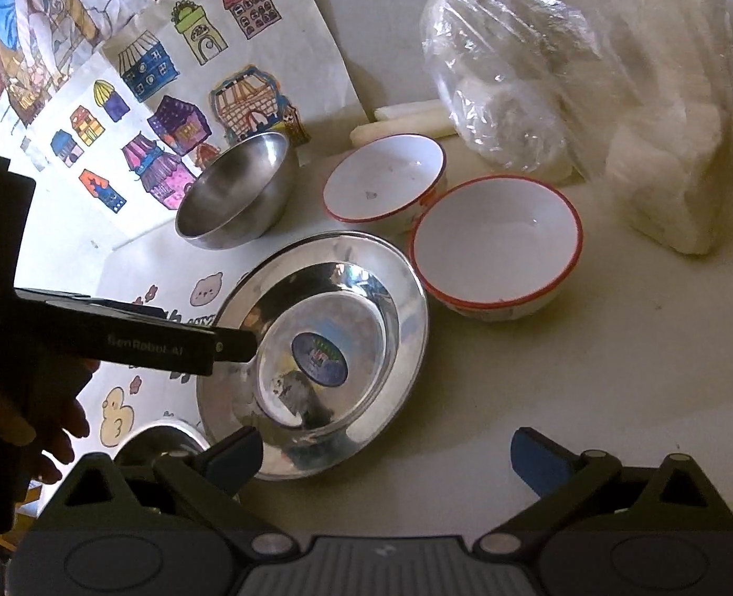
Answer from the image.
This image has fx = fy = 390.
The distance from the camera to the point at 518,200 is 0.20 metres.
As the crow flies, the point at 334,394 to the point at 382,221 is 0.10 metres.
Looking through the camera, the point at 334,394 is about 0.22 metres away.
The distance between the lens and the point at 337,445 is 0.18 metres.
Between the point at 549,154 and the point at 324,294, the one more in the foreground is the point at 549,154.
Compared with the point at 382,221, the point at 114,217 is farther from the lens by 0.22 metres.
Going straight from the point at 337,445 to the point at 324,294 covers 0.11 metres.
